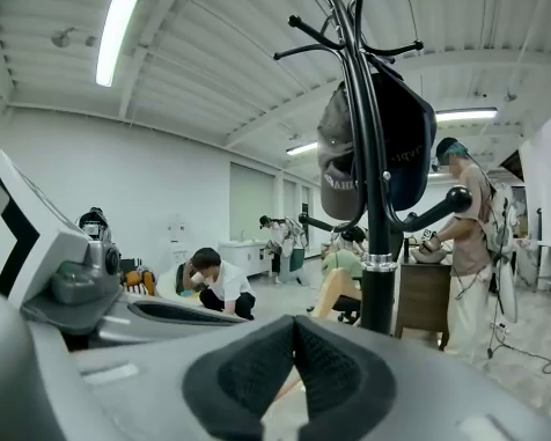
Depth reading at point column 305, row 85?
2.01 meters

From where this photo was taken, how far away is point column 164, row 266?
2.62 meters

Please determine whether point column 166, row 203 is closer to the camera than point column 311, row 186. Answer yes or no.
yes

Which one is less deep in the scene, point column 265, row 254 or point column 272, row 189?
point column 265, row 254

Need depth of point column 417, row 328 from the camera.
1.02 meters

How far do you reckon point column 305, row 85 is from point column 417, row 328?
3.01 meters

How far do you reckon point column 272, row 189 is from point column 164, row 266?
3.03 meters

